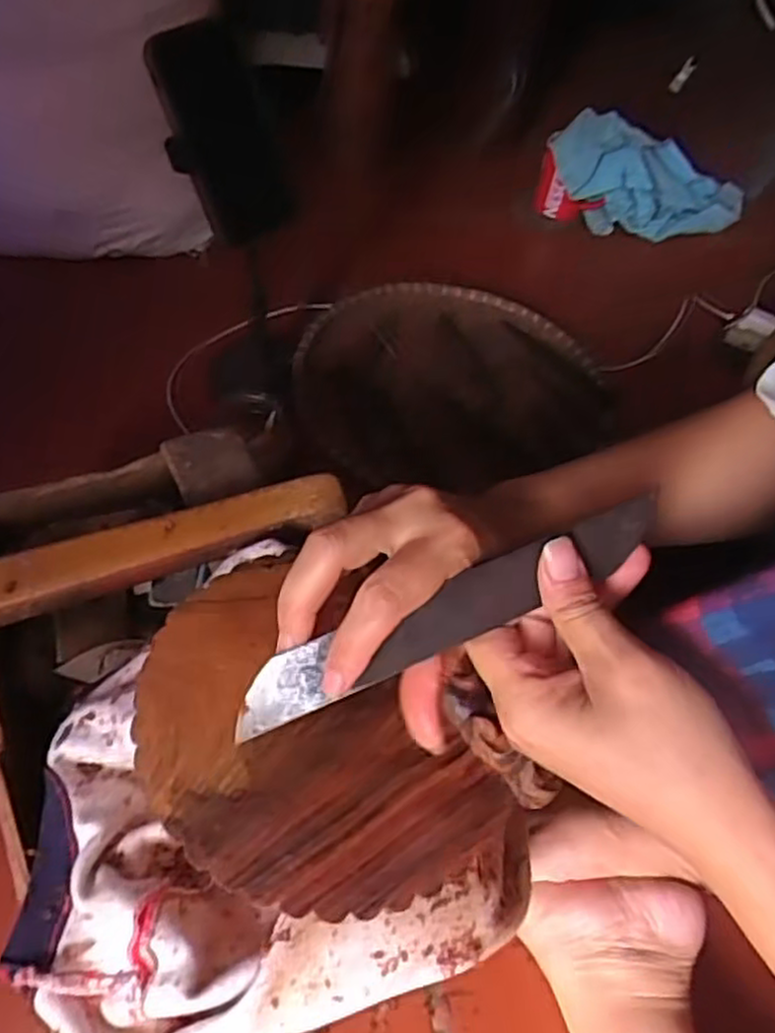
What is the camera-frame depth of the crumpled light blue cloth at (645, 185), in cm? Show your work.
Opposite edges: (552, 134), (731, 226)
Physical size parallel to the image plane ~ 27.5 cm
Size in pixels = sqrt((731 - 552)**2 + (226 - 134)**2) = 201 px
Focal length ~ 750 px
Depth = focal length * physical size / size in pixels = 750 * 27.5 / 201 = 102.6 cm
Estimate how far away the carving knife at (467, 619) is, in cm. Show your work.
Opposite edges: (243, 706), (647, 526)
Physical size parallel to the image plane ~ 17.4 cm
Size in pixels = sqrt((647 - 243)**2 + (706 - 526)**2) = 442 px
Depth = focal length * physical size / size in pixels = 750 * 17.4 / 442 = 29.5 cm
